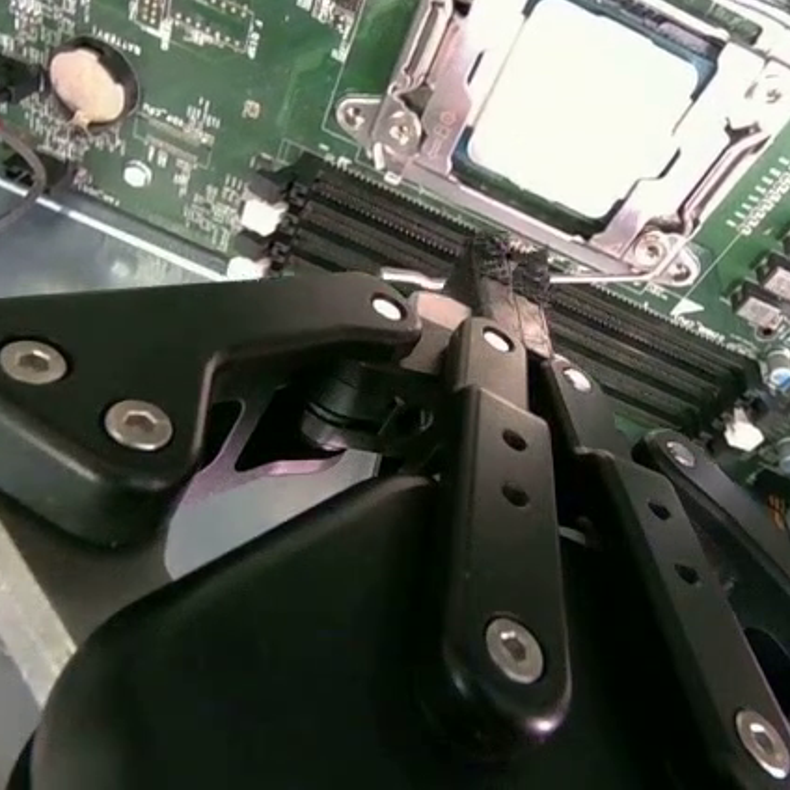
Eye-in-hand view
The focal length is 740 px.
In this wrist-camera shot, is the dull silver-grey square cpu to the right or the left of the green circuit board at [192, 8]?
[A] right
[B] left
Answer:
[A] right
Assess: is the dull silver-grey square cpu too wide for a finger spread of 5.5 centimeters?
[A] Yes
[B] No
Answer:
[B] No
